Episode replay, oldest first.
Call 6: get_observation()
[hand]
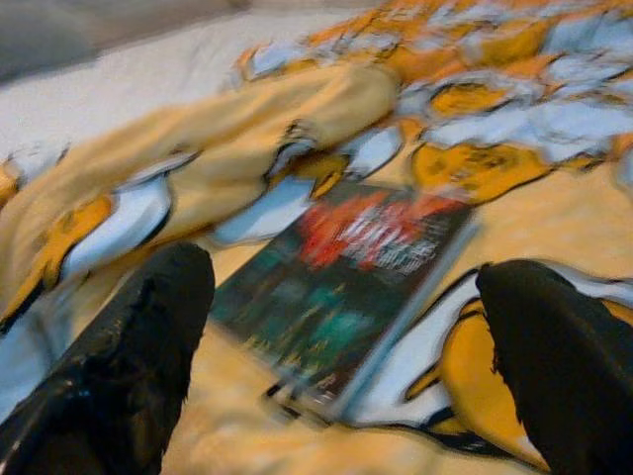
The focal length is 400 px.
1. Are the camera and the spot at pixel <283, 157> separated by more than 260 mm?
Yep.
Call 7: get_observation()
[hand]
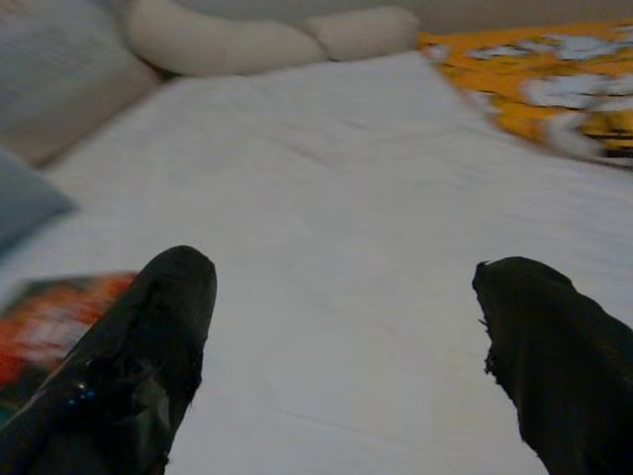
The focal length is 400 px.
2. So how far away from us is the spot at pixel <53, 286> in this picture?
400 mm.
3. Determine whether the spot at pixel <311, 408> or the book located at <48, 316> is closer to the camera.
The spot at pixel <311, 408>.
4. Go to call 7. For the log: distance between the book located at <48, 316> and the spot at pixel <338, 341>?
264 mm.
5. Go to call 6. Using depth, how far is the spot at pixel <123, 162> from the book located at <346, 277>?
277 mm.
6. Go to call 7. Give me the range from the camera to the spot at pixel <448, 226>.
429 mm.
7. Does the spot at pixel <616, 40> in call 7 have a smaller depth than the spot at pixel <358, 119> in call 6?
Nope.
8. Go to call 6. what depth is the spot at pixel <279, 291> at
293 mm.
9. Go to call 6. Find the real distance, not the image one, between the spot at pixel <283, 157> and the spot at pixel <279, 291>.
157 mm.
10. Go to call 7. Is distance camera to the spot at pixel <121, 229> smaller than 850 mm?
Yep.
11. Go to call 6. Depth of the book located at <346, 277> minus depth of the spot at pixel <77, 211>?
-90 mm.
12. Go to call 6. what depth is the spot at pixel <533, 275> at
84 mm.
